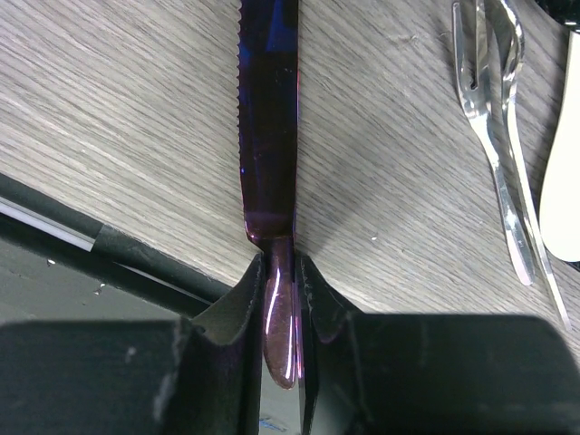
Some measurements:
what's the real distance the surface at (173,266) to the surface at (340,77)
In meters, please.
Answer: 0.105m
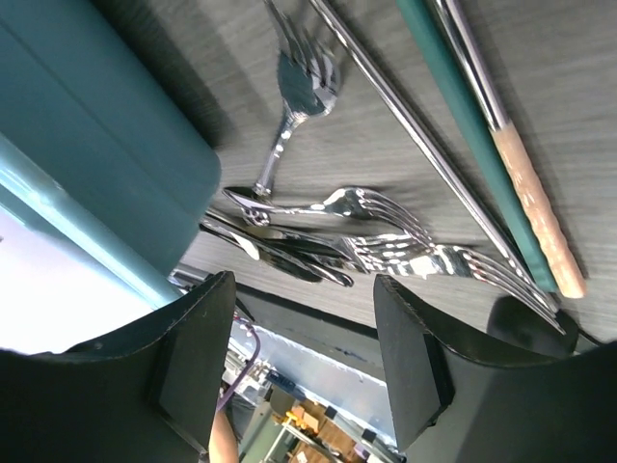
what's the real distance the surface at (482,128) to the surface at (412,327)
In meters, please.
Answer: 0.065m
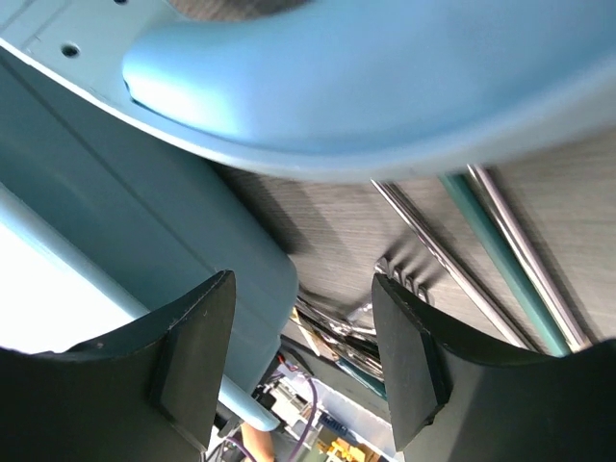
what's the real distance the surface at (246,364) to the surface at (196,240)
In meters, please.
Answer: 0.066m
